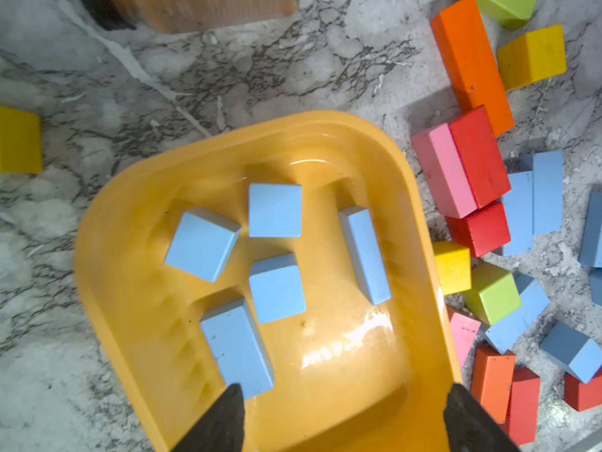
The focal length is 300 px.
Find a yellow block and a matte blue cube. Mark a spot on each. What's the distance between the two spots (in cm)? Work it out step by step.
Yellow block: at (532, 59), depth ≈ 19.7 cm
Matte blue cube: at (207, 232), depth ≈ 16.5 cm
Gap across the image ≈ 22.6 cm
Depth gap = 19.7 − 16.5 = 3.2 cm
Distance = √(gap across the image² + depth gap²) = √(22.6² + 3.2²) = 22.8 cm
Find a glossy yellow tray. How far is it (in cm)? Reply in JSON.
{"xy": [347, 425], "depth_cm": 23.5}
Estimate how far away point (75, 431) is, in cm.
19.7
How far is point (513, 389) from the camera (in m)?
0.26
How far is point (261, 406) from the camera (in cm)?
21.9
